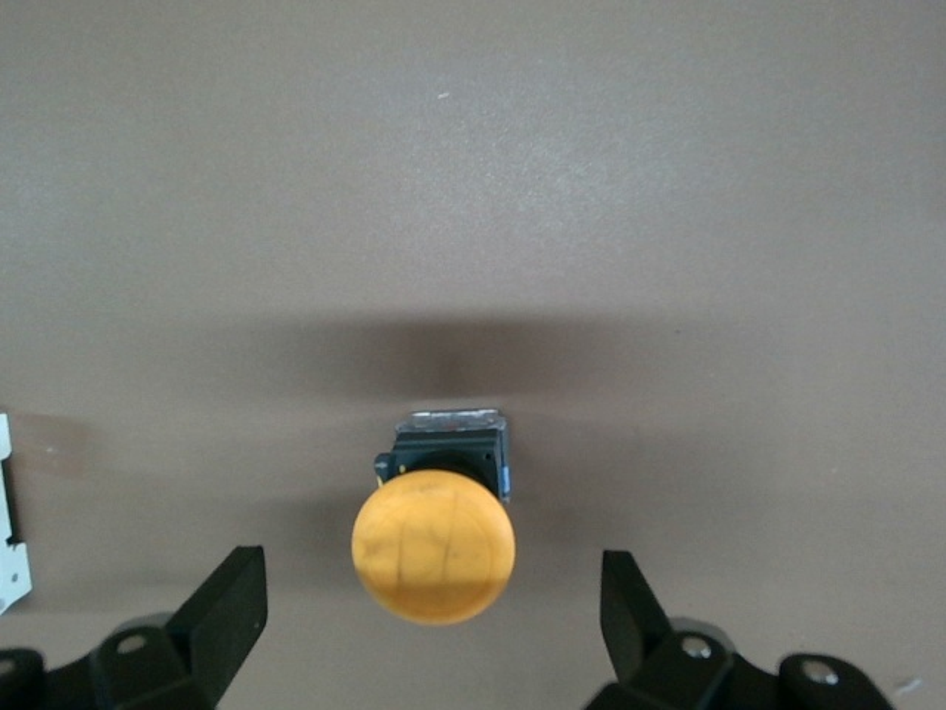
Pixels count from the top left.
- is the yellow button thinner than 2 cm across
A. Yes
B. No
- B
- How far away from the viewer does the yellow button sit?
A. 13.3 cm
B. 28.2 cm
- A
